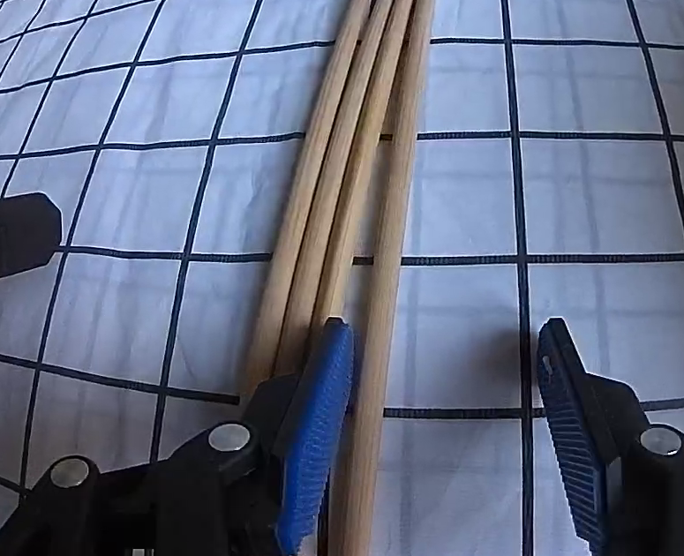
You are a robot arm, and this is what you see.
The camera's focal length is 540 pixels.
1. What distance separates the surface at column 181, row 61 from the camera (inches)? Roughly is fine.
7 in.
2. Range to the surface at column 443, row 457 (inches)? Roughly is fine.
5 in.
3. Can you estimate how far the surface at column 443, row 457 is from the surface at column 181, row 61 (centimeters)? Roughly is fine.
16 cm.
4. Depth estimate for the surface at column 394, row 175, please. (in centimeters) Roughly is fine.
14 cm.
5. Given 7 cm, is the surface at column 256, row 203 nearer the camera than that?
No.
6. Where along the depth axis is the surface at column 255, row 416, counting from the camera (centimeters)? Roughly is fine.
9 cm.
